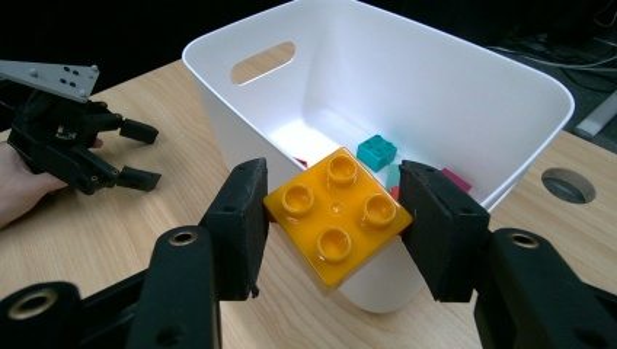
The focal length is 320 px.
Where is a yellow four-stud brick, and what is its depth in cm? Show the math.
Location: (335, 213)
Edge pixels: (306, 168), (370, 254)
Span in pixels = sqrt((370 - 306)**2 + (254 - 168)**2) = 107 px
Actual span ~ 3.3 cm
Depth = focal length * actual span / span in pixels = 320 * 3.3 / 107 = 9.9 cm
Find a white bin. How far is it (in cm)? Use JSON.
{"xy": [466, 87], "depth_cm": 26.8}
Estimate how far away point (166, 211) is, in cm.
34.1
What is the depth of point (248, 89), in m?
0.34
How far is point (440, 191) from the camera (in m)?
0.08
